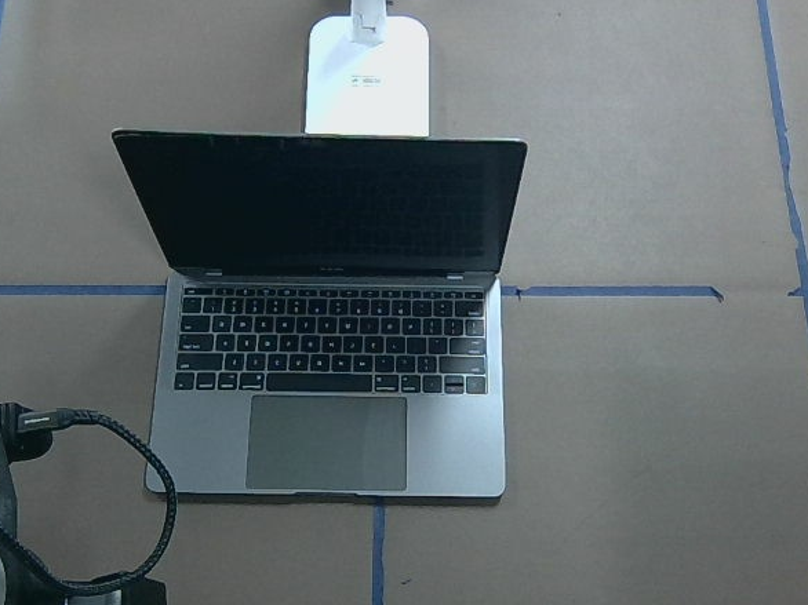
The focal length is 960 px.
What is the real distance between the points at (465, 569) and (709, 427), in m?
0.254
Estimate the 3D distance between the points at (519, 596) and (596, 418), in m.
0.174
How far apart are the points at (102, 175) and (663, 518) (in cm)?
61.8
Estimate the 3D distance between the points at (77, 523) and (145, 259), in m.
0.254
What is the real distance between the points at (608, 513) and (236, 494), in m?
0.319
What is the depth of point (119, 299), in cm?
89.2
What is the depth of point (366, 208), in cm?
91.9
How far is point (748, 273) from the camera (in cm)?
90.6
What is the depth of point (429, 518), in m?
0.823
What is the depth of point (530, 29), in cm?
100.9
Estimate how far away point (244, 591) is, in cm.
79.8
